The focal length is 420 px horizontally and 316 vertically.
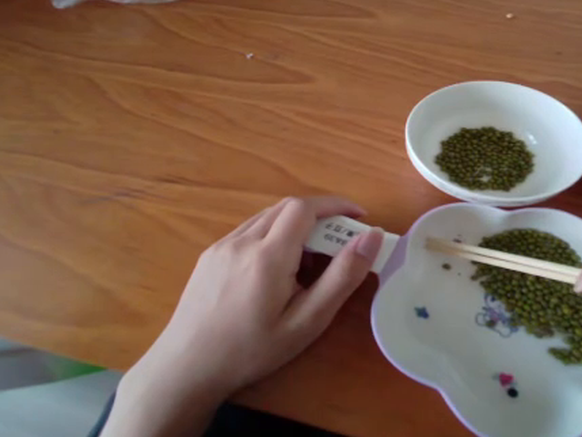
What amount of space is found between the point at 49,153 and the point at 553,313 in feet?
1.263

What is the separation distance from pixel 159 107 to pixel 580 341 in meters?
0.368

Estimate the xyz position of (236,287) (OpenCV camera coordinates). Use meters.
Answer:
(-0.024, 0.042, 0.242)

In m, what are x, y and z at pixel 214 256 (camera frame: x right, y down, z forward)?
(-0.040, 0.024, 0.264)

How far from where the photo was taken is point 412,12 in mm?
358

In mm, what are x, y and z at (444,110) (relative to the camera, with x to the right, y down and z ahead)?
(106, -97, 272)

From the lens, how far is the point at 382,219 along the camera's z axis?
11.74 inches

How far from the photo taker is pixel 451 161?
291 millimetres

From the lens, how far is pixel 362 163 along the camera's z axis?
1.030 ft

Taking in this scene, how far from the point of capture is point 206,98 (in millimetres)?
363

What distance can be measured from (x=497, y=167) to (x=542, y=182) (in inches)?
1.33

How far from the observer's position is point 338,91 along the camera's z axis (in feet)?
1.119

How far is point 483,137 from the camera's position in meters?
0.289

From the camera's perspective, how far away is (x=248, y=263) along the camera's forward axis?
24.2 centimetres

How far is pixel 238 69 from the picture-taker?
0.367 m
